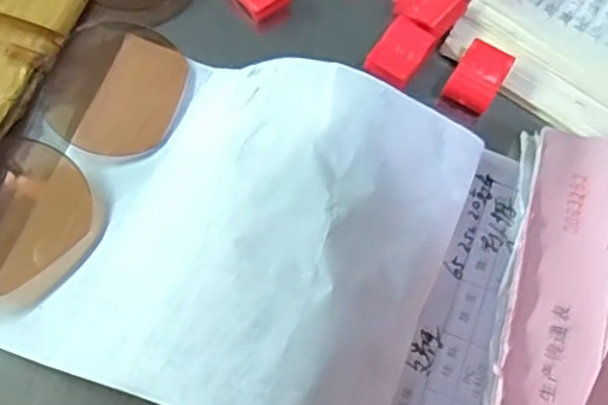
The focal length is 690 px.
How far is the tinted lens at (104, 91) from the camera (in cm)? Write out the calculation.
Opposite edges: (140, 28), (89, 153)
Real size ≈ 5.9 cm
Size in the image = √((140 - 89)² + (153 - 28)²) = 135 px
Depth = focal length × real size / size in the image = 690 × 5.9 / 135 = 30.2 cm
